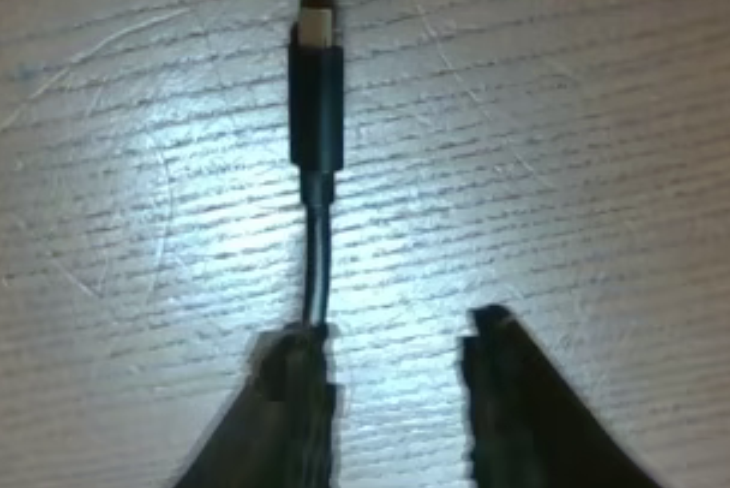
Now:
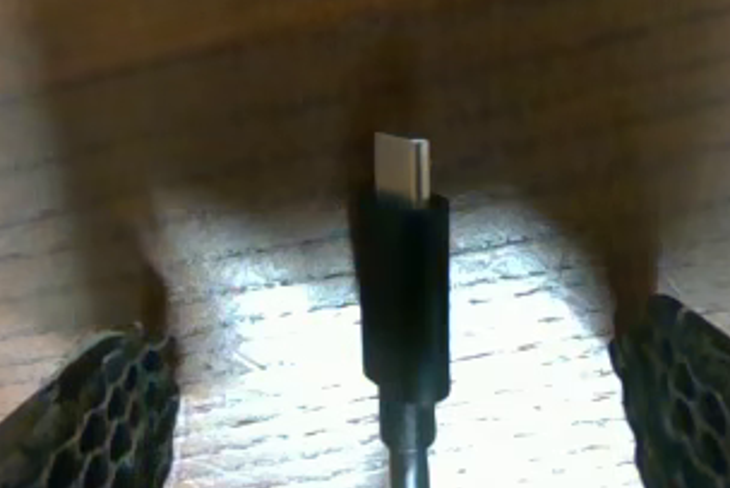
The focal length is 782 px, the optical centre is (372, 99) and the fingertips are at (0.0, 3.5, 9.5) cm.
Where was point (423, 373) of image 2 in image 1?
[323, 151]
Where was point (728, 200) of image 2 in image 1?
[519, 58]
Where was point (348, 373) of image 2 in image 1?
[279, 172]
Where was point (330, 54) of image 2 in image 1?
out of view
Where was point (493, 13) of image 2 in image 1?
out of view
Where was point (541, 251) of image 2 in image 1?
[404, 90]
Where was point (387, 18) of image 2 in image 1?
out of view
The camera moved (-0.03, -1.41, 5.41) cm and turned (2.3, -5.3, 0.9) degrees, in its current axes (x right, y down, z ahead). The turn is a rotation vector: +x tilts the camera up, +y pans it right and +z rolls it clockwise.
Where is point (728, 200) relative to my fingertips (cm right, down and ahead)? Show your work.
Same point in image 1: (519, 58)
Lens distortion: small
With the camera's turn undone = (519, 58) rotated by (-2.3, 5.3, -0.9) degrees = (595, 86)
Shift in x = 595 - 728 = -133 px
Pixels from centre = 595 - 372 = 223 px
Depth = (focal length · move right - pixels from centre · move ahead) / shift = (782 · (-0.03) - 223 · 5.41) / (-133) = (-23.46 - 1206.43) / (-133) = -1229.89 / (-133) = 9.2 cm
Right of the camera = (x - centre x) · depth / focal length = (728 - 372) · 9.2 / 782 = 4.2 cm
Down from the camera = (y - centre y) · depth / focal length = (200 - 99) · 9.2 / 782 = 1.2 cm
Offset = (right, down, depth) - fingertips = (4.2, 1.2, 9.2) - (0.0, 3.5, 9.5) = (4.2, -2.3, -0.3) cm
Between the fingers? no
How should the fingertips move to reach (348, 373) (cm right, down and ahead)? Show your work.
Same point in image 1: (279, 172)
Lens distortion: small
With the camera's turn undone = (279, 172) rotated by (-2.3, 5.3, -0.9) degrees = (353, 204)
Shift in y = 204 - 373 = -169 px
Pixels from centre = 204 - 99 = 105 px
Depth = (focal length · move down - pixels from centre · move ahead) / shift = (782 · (-1.41) - 105 · 5.41) / (-169) = (-1102.62 - 568.05) / (-169) = -1670.67 / (-169) = 9.9 cm
Right of the camera = (x - centre x) · depth / focal length = (348 - 372) · 9.9 / 782 = -0.3 cm
Down from the camera = (y - centre y) · depth / focal length = (373 - 99) · 9.9 / 782 = 3.5 cm
Offset = (right, down, depth) - fingertips = (-0.3, 3.5, 9.9) - (0.0, 3.5, 9.5) = (-0.3, 0.0, 0.4) cm
Between the fingers? yes
